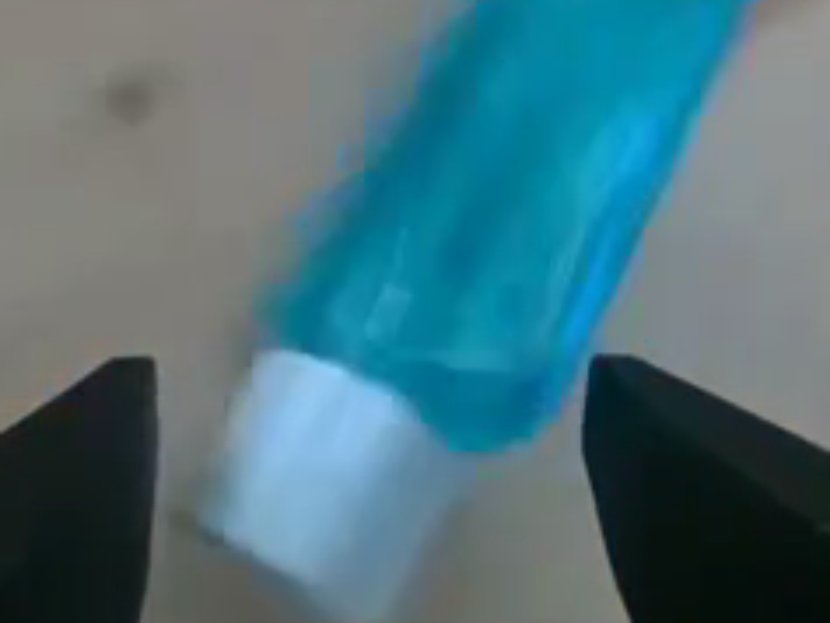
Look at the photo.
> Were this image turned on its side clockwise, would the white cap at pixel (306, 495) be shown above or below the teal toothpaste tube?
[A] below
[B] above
[B] above
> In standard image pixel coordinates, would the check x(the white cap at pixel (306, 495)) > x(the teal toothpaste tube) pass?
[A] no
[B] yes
[A] no
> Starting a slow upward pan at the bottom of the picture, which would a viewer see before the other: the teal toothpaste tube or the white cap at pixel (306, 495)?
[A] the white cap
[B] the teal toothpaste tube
[A] the white cap
